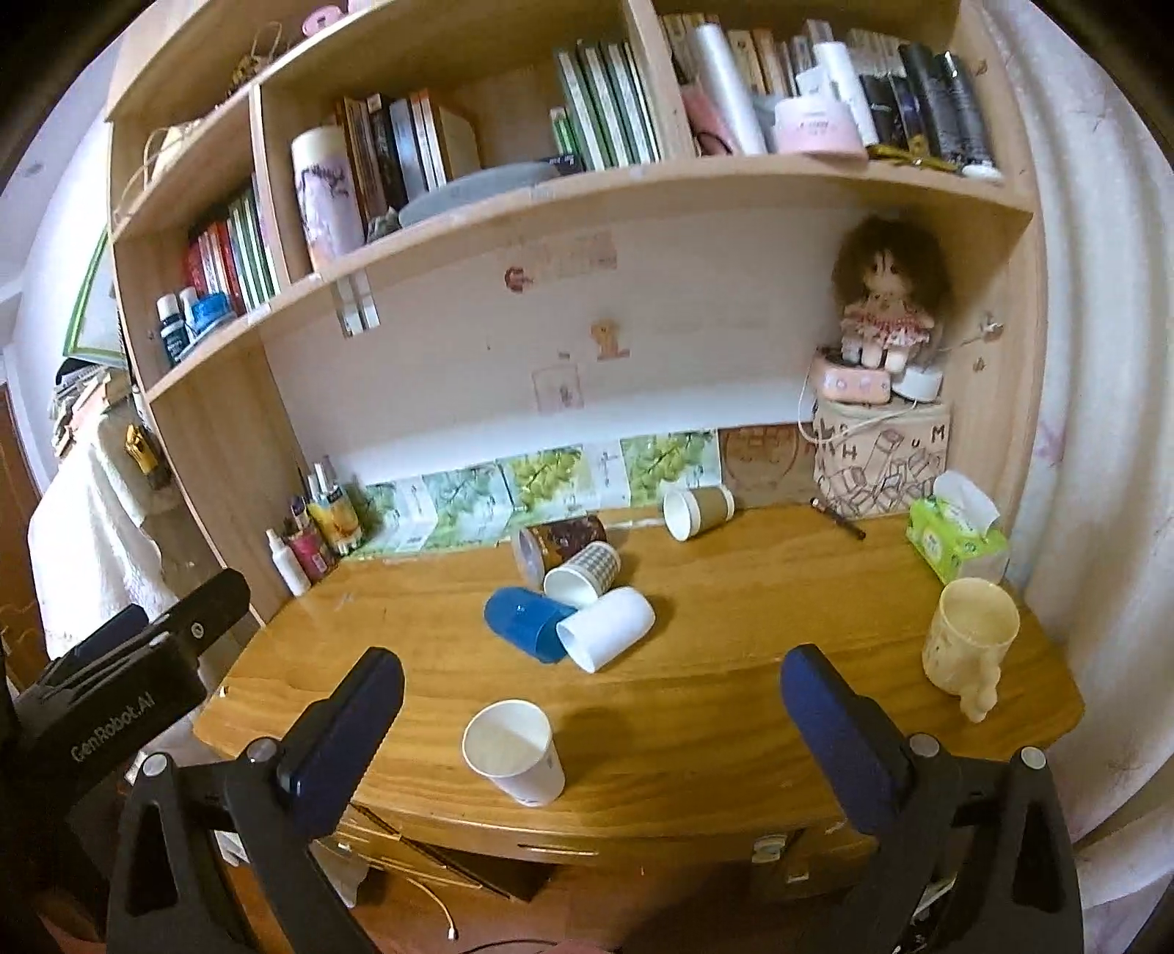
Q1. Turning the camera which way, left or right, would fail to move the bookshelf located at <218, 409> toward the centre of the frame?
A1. Right

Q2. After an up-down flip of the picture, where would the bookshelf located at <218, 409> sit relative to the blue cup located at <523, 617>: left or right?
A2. Left

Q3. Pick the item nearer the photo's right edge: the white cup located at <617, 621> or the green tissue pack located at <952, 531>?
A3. The green tissue pack

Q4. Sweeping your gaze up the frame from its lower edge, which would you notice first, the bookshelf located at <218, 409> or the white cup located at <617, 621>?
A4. The white cup

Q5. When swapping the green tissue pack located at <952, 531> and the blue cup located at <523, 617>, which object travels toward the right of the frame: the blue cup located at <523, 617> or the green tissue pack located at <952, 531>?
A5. The blue cup

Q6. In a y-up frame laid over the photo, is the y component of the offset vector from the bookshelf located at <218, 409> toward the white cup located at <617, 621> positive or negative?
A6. Negative

